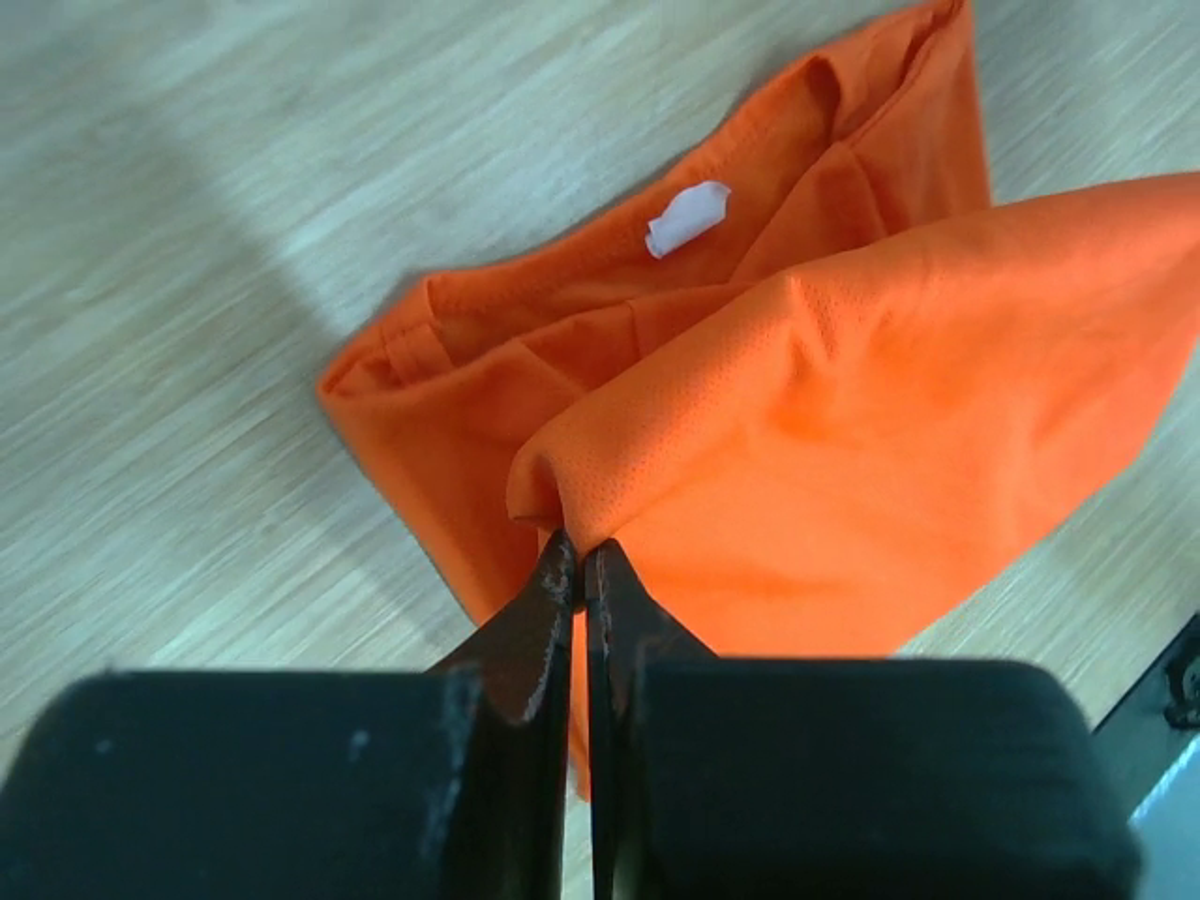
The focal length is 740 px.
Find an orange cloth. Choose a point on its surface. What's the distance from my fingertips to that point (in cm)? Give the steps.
Where the fingertips would meet: pixel (585, 544), depth ≈ 14.9 cm
Orange cloth: pixel (822, 413), depth ≈ 18.7 cm
Ahead = object depth - fingertip depth = 18.7 - 14.9 = 3.8 cm
Right of the fingertips ≈ 5.9 cm
Down from the fingertips ≈ -2.9 cm
Total distance = √(ahead² + right² + down²) = √(3.8² + 5.9² + (-2.9)²) = 7.6 cm
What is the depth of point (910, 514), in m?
0.227
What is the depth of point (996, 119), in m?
0.278
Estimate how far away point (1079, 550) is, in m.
0.393
